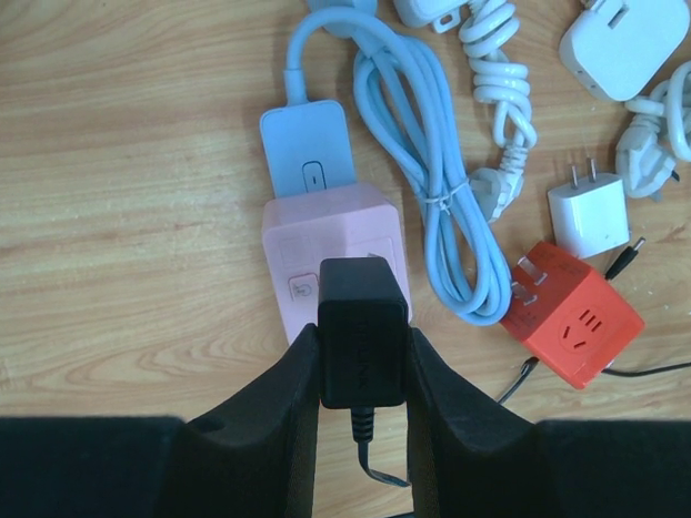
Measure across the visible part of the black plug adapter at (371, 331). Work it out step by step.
Real span ≈ 2.5 cm
Endpoints: (318, 334), (408, 330)
Span in pixels = √((408 - 318)² + (334 - 330)²) = 90 px
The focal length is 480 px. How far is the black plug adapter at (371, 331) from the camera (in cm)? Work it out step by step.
Depth = focal length · real span / span in pixels = 480 · 2.5 / 90 = 13.3 cm
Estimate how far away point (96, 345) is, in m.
0.288
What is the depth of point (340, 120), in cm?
24.5
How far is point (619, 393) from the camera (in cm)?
38.0
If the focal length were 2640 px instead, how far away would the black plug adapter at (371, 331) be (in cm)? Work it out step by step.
Depth = focal length · real span / span in pixels = 2640 · 2.5 / 90 = 73.3 cm
